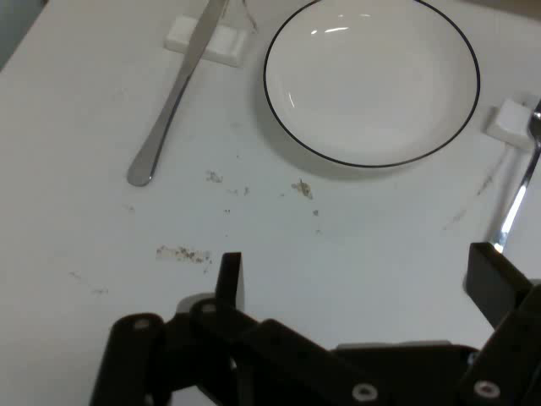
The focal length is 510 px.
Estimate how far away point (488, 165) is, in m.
0.438
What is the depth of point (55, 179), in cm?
44.4
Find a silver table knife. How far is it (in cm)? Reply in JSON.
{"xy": [141, 169], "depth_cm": 44.3}
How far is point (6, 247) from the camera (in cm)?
42.1
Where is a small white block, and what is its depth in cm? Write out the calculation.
Location: (508, 127)
Opposite edges: (507, 142), (524, 106)
Size in pixels = sqrt((524 - 507)**2 + (142 - 106)**2) = 40 px
Real size ~ 3.5 cm
Distance = focal length * real size / size in pixels = 510 * 3.5 / 40 = 44.6 cm
